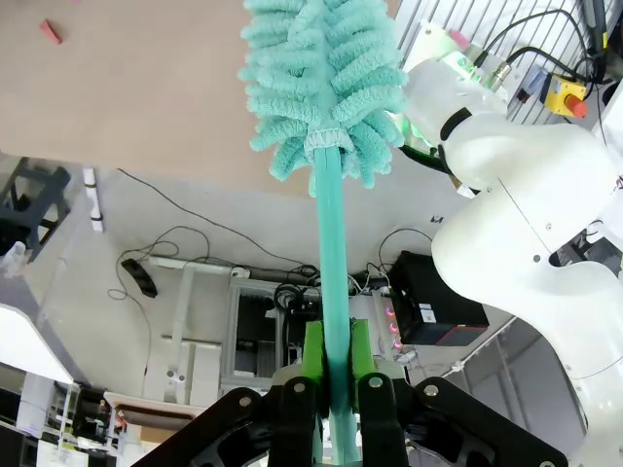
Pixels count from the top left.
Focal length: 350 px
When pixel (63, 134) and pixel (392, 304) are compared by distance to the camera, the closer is pixel (63, 134).
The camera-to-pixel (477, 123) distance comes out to 41.2 cm.
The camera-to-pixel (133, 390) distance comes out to 366.6 cm.
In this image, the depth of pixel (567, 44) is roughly 50.0 cm.
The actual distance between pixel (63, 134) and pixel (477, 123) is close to 61.1 cm.
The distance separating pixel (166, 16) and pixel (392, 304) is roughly 188.8 cm.
